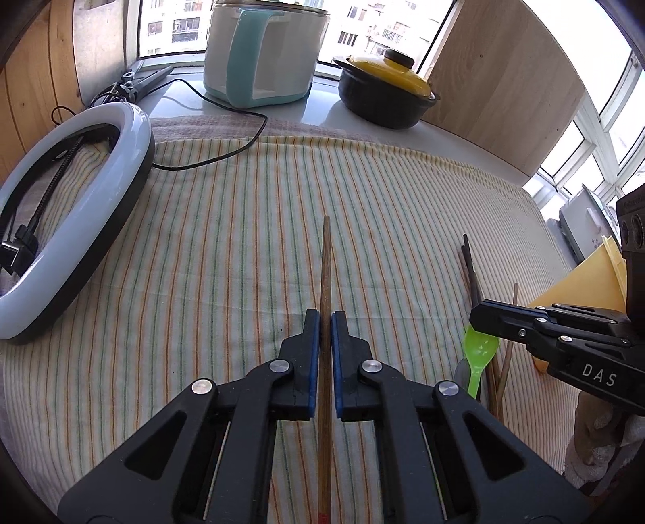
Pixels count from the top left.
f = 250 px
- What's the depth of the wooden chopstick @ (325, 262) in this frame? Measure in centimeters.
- It's 17.4cm away.
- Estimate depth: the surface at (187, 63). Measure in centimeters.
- Somewhere near 32.5cm.
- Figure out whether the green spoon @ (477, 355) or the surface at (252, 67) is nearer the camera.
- It looks like the green spoon @ (477, 355) is nearer.
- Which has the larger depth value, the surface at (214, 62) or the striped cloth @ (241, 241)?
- The surface at (214, 62) is further.
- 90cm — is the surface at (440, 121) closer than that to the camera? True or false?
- true
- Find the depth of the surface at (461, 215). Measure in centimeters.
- Approximately 27.4cm.
